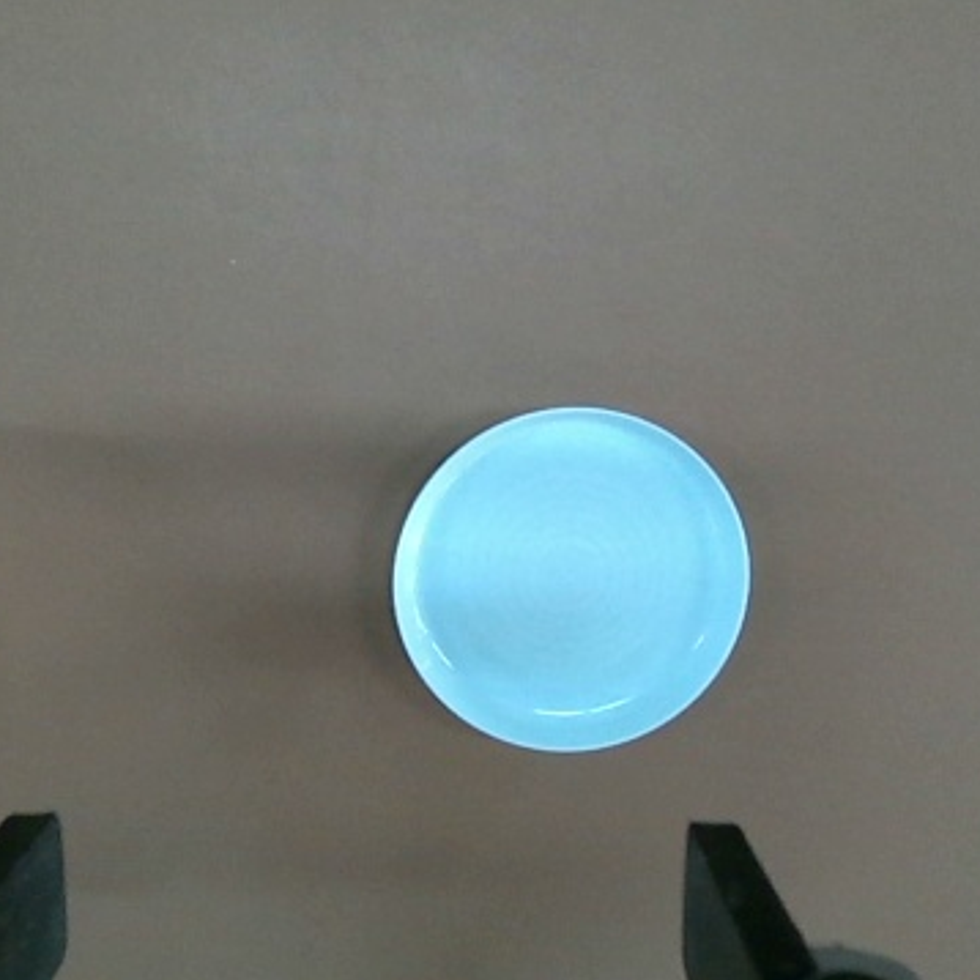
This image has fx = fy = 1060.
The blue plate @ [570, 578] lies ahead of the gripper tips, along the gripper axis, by 15.5 in.
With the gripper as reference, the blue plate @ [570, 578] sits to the right.
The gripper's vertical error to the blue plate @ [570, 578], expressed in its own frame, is 1.9 in down.
